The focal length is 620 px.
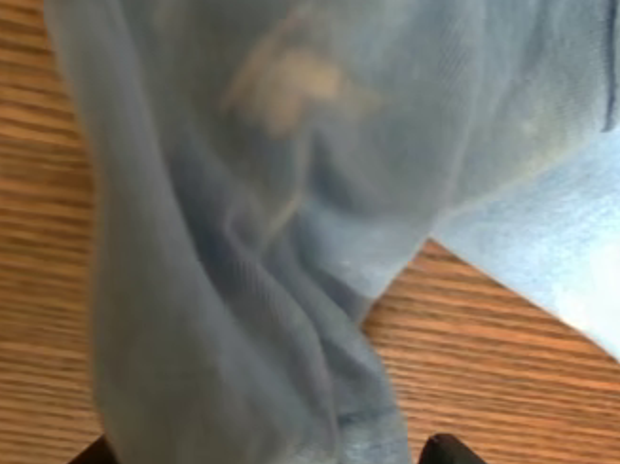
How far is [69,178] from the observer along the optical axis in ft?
0.436

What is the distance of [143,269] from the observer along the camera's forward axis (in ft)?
0.421

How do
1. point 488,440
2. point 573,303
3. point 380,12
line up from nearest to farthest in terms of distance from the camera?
point 380,12
point 573,303
point 488,440

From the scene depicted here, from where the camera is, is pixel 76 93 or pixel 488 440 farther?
pixel 488 440

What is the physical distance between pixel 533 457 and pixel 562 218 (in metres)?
0.068

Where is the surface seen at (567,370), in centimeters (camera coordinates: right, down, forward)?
(6.3, 3.4, 15.3)

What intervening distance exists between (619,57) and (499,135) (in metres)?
0.026

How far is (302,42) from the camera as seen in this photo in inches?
4.78

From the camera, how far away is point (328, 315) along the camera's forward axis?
139mm

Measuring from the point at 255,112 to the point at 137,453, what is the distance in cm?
6.9

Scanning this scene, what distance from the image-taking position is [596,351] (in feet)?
0.496

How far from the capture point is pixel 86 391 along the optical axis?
151mm

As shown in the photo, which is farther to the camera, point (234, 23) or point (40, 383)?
point (40, 383)

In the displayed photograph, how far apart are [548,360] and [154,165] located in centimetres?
10.4

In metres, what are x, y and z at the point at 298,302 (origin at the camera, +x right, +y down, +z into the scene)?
(-0.003, 0.015, 0.136)

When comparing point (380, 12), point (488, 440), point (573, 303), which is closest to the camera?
point (380, 12)

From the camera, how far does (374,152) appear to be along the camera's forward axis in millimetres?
128

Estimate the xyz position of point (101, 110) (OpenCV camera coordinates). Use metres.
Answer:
(-0.043, -0.025, 0.126)

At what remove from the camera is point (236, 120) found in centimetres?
12.7

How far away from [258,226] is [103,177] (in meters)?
0.035

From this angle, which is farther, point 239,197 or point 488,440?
point 488,440

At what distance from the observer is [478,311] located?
0.147m
